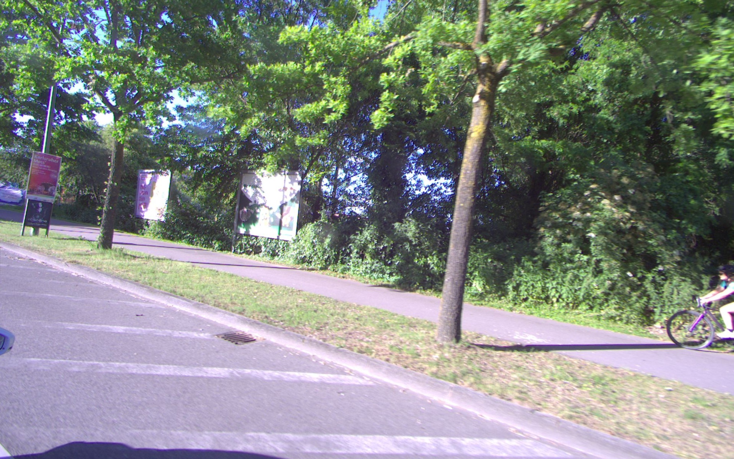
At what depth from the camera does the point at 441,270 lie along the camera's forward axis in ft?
35.0

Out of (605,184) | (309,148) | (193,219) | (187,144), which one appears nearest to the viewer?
(309,148)

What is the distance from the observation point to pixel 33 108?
1470 cm

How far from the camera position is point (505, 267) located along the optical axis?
10.1 metres

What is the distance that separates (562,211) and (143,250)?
13.2 m

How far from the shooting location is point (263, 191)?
1685 cm

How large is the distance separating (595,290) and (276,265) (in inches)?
373

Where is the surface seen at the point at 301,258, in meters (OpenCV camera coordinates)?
(-2.46, 0.66, 13.85)

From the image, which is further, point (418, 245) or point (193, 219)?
point (193, 219)

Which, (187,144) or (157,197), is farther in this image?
(157,197)

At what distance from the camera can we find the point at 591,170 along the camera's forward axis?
9.64 m

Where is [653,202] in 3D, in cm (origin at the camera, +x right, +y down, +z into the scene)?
(726, -92, 959)

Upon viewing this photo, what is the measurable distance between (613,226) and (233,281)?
9.07m

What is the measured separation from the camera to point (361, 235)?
40.3 ft

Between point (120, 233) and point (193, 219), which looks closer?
point (120, 233)

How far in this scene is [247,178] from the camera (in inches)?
688

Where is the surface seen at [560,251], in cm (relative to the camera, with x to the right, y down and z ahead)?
(490, 30, 964)

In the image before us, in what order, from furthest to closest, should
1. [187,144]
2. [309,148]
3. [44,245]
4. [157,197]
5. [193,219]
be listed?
1. [157,197]
2. [193,219]
3. [187,144]
4. [44,245]
5. [309,148]

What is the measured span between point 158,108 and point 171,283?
3.47 m

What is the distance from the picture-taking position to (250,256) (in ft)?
47.9

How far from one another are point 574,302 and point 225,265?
9826mm

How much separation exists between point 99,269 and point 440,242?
29.1ft

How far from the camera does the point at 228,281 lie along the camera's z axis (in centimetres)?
879
